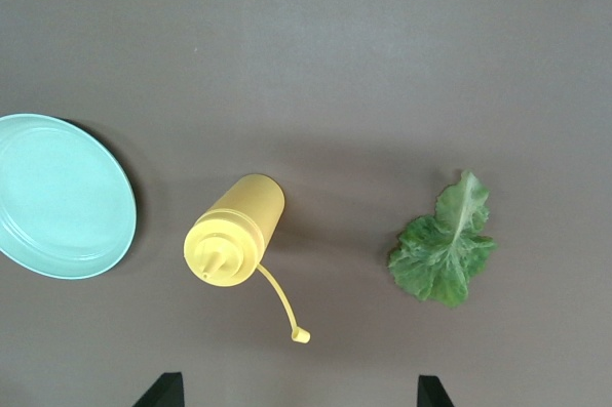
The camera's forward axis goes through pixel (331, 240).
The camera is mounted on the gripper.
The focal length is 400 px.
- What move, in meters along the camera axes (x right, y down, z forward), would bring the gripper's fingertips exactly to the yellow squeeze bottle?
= -0.067, -0.067, 0.156
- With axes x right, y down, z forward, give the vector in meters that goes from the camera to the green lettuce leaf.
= 0.135, 0.004, 0.475
